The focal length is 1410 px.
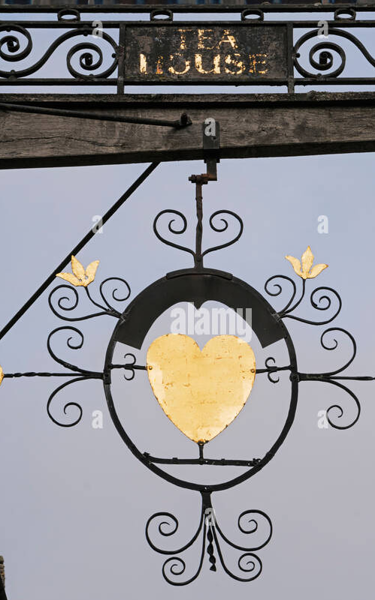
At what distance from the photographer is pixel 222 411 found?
6.46m

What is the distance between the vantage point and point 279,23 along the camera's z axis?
6.98m

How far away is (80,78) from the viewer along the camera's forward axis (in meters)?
6.78

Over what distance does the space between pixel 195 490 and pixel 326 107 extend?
194 centimetres

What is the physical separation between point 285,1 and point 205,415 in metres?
2.14

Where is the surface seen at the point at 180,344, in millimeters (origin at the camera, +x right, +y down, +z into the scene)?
(-32, 211, 6666)

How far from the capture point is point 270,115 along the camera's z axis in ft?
22.1

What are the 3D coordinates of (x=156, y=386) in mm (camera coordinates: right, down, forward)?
(-142, 401, 6524)

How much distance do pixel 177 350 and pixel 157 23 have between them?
1636 mm

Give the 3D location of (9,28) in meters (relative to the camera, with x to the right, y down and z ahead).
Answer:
(-0.87, -1.33, 6.96)

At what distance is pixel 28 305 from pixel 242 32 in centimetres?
171

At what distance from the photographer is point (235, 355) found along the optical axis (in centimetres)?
659

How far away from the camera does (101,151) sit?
6620 millimetres

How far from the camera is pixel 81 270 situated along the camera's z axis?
22.1 feet

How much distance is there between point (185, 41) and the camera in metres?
6.95

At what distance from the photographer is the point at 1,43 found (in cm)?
692

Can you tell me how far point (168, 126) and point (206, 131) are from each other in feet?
0.58

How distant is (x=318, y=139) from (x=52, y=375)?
1.67 meters
